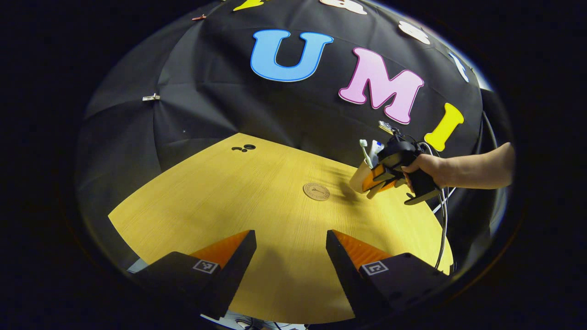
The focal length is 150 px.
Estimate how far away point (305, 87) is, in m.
0.499
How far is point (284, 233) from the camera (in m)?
0.285
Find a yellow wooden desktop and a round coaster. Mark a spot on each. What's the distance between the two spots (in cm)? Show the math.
Yellow wooden desktop: pixel (257, 201), depth ≈ 35.1 cm
Round coaster: pixel (316, 191), depth ≈ 45.7 cm
Offset in the image plane ≈ 16.6 cm
Depth offset = 45.7 − 35.1 = 10.6 cm
Straight-line distance = √(offset in the image plane² + depth offset²) = √(16.6² + 10.6²) = 19.7 cm
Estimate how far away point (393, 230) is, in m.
0.347
